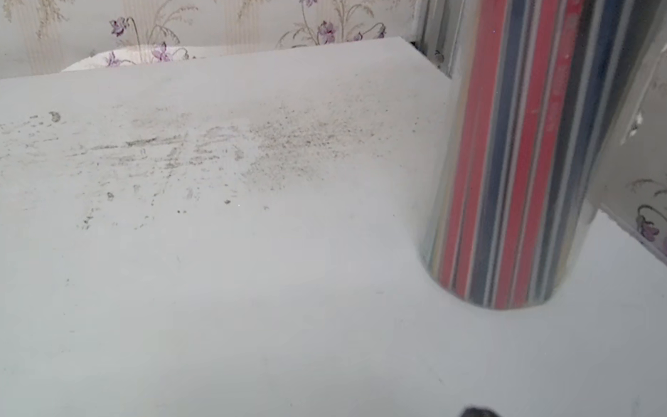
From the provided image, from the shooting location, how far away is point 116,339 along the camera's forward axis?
22.1cm

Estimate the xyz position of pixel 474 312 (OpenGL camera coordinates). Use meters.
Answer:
(0.065, -0.046, -0.267)

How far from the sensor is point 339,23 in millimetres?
569

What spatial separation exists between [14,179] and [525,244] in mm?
317

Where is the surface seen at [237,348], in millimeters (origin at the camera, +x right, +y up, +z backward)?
(-47, -61, -229)

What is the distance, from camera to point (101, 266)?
0.25m

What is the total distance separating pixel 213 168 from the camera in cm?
33.5

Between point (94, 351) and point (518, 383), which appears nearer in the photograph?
point (94, 351)

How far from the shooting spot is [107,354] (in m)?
0.21

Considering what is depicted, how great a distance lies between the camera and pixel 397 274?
0.28 metres

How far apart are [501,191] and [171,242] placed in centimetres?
17.3

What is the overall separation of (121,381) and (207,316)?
0.05 m

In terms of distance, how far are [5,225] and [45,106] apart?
16.5 cm

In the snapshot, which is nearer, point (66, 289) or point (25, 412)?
point (25, 412)

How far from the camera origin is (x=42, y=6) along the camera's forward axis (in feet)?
1.47

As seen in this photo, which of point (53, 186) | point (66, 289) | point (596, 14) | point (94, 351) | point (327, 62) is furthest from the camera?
point (327, 62)

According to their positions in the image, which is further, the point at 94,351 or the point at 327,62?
the point at 327,62

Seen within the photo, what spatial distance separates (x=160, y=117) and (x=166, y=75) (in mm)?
84

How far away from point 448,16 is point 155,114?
0.35m

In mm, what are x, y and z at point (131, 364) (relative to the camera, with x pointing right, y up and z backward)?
(-93, -68, -212)

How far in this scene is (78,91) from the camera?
0.41 metres

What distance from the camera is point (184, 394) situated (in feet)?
0.68

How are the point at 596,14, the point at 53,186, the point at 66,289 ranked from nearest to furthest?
the point at 596,14
the point at 66,289
the point at 53,186
